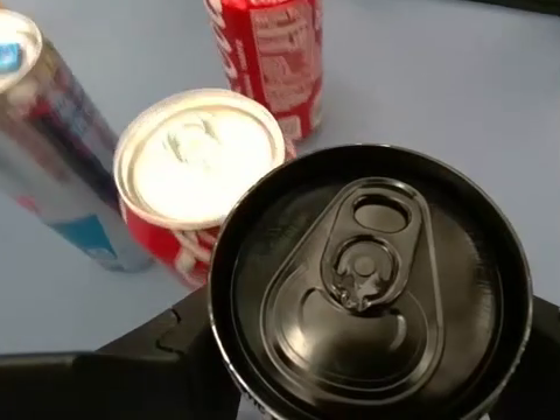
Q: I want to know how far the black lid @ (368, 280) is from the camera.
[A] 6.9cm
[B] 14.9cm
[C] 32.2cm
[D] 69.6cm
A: A
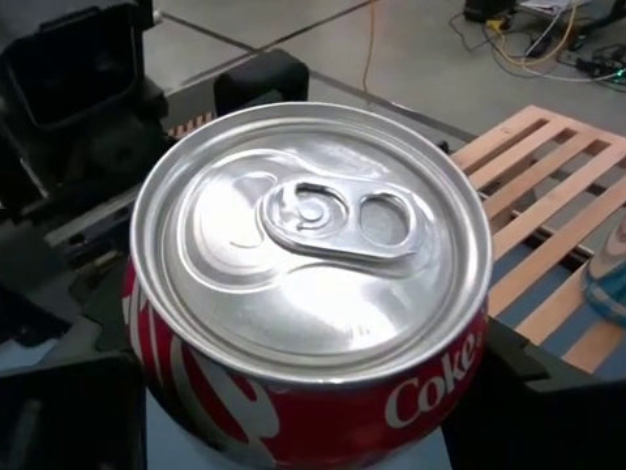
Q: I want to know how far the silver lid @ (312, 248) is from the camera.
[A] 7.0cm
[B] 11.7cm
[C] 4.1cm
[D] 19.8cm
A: A
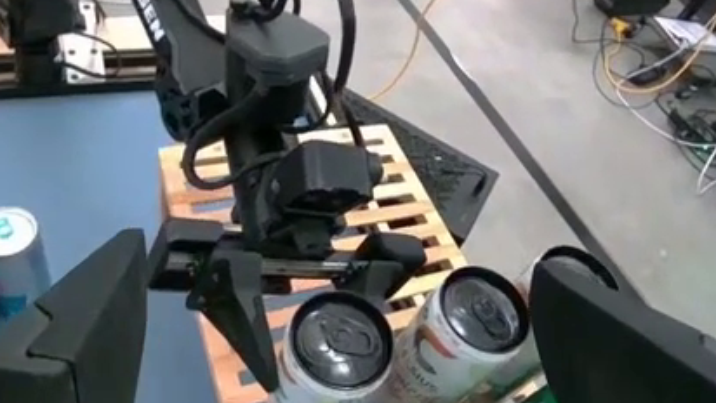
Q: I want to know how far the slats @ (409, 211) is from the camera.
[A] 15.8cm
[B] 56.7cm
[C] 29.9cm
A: B
